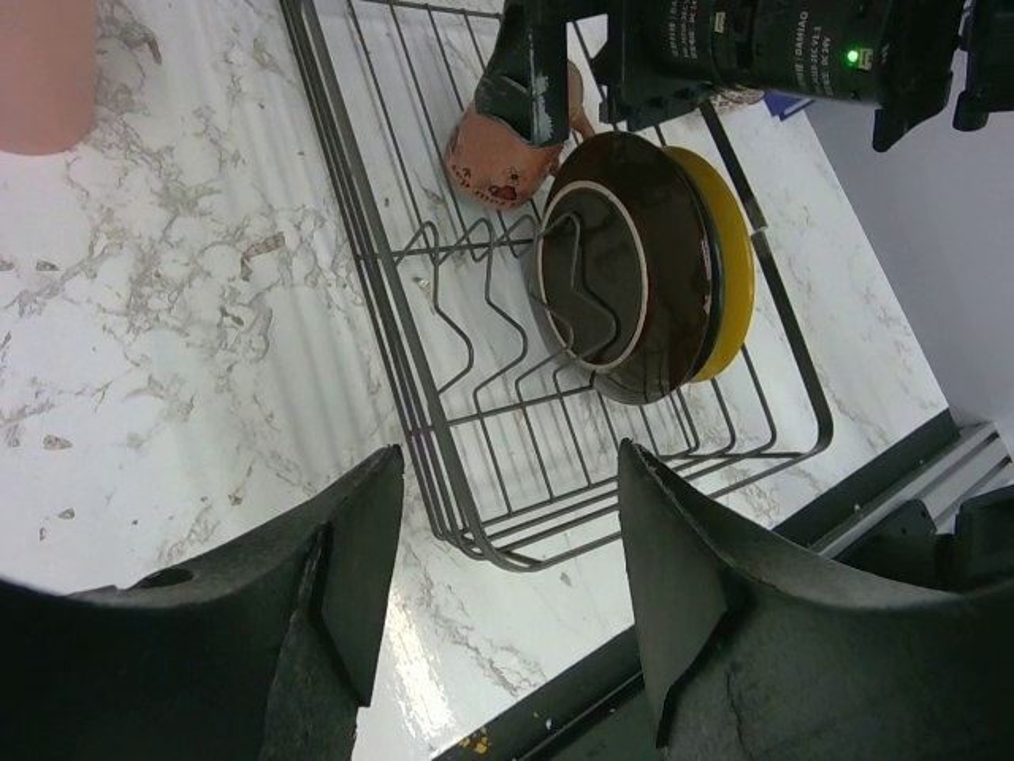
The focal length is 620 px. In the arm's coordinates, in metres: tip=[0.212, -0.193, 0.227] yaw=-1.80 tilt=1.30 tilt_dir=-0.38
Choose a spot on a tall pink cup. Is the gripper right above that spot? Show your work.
Tall pink cup: at (48, 35)
Spot straight below the gripper: (322, 554)
Error right in the image ≈ -0.152 m
Error up in the image ≈ 0.189 m
Image right, in the arm's axes = (cos(yaw), sin(yaw)) = (cos(-1.80), sin(-1.80)) = (-0.227, -0.974)
Image up, in the arm's axes = (-sin(yaw), cos(yaw)) = (0.974, -0.227)
Move = error right × image right + error up × image up = -0.152 × (-0.227, -0.974) + 0.189 × (0.974, -0.227) = (0.219, 0.105) m
New position = tip + move = (0.212, -0.193) + (0.219, 0.105) = (0.431, -0.088) m
Length of the move = √(0.219² + 0.105²) = 0.243 m
Lined up (within 0.02 m)? 0.243 ≥ 0.02, so no
